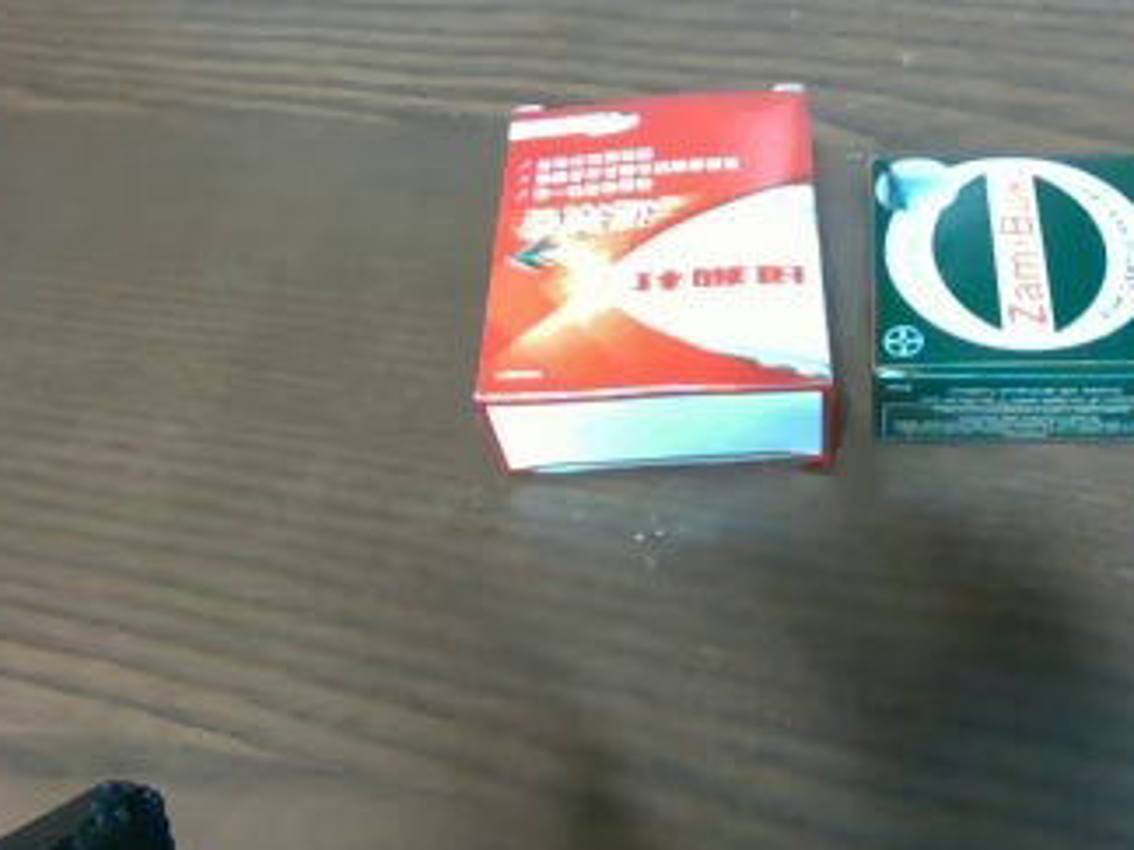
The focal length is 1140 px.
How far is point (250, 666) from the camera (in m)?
0.229
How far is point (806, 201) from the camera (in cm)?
24.7
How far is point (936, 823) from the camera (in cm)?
19.7
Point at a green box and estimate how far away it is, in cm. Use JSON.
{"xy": [1034, 327], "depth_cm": 22.7}
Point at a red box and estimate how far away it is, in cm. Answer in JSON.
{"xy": [659, 362], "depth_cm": 22.7}
